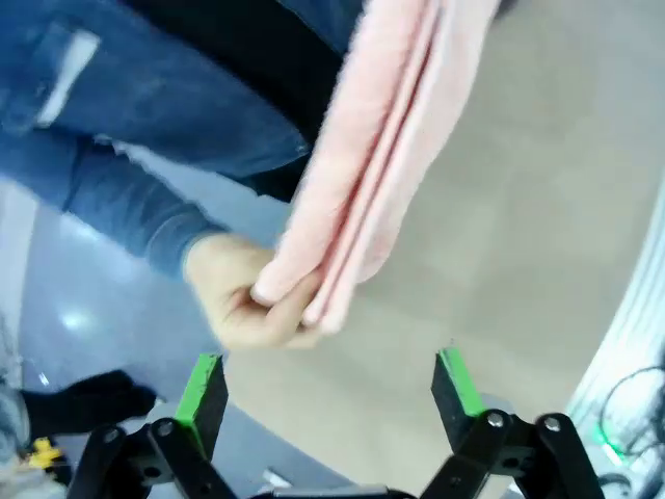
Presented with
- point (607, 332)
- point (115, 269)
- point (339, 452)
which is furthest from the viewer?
point (115, 269)

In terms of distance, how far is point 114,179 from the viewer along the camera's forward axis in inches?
14.87

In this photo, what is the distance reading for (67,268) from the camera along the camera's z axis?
7.518 feet

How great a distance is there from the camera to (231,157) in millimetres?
521

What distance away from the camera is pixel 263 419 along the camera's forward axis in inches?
27.49

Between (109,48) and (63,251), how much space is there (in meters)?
2.693

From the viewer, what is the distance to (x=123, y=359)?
6.752 ft

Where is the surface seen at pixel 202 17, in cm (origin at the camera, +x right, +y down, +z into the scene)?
(-14.0, -25.8, 33.5)

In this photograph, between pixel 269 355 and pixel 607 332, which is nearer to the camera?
pixel 607 332

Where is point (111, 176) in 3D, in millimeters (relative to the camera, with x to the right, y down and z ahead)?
(-253, -91, 378)

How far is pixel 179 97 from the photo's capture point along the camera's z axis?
0.380 metres

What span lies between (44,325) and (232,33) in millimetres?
3158

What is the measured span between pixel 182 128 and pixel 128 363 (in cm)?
211.2

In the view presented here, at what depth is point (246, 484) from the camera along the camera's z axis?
176.0 cm

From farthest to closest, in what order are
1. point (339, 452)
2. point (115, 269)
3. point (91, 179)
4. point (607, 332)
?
point (115, 269) → point (339, 452) → point (607, 332) → point (91, 179)

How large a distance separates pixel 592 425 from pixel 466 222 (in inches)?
21.09

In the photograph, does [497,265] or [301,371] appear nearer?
[497,265]

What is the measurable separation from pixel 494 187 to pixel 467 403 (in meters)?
0.528

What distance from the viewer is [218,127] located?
0.452 meters

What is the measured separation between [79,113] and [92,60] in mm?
64

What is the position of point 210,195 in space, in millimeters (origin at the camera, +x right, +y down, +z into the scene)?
(-603, -297, 1806)

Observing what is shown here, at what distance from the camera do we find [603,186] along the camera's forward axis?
0.493 meters

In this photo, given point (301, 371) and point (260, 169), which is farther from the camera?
point (301, 371)
